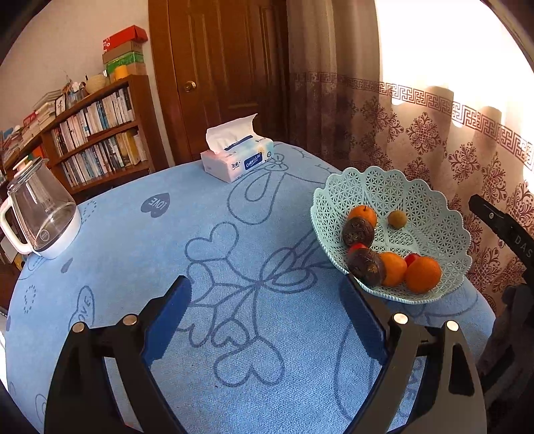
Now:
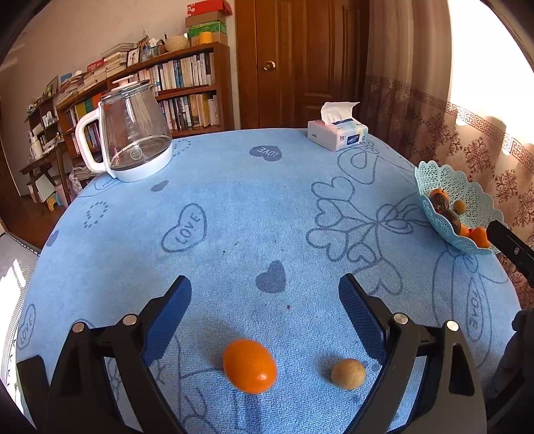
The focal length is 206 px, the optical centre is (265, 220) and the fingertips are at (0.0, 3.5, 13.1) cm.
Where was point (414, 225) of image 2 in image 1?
[320, 271]
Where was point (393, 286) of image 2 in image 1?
[271, 373]
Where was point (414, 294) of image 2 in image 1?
[303, 379]
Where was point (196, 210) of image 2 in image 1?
[87, 293]
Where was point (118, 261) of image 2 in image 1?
[47, 346]
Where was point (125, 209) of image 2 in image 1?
[46, 295]
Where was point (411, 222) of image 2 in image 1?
[315, 268]
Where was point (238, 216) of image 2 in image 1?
[114, 299]
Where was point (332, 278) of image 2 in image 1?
[193, 367]
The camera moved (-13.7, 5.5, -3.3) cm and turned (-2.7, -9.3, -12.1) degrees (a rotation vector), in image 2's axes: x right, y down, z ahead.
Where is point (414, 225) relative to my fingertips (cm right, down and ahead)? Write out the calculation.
Match in image 1: (320, 271)
Lens distortion: too large to triangulate
Estimated depth ≈ 24.5 cm
Right of the camera ≈ 22.1 cm
Down from the camera ≈ 0.8 cm
Offset = (right, down, depth) − fingertips = (22.1, 0.8, 24.5) − (0.0, 3.5, 13.1) = (22.1, -2.7, 11.4) cm
Would closing now pinch that exact spot? no
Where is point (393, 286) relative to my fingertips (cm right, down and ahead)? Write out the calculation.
Match in image 1: (271, 373)
Lens distortion: too large to triangulate
Estimated depth ≈ 18.0 cm
Right of the camera ≈ 13.8 cm
Down from the camera ≈ 7.1 cm
Offset = (right, down, depth) − fingertips = (13.8, 7.1, 18.0) − (0.0, 3.5, 13.1) = (13.8, 3.6, 4.9) cm
Would closing now pinch that exact spot? no
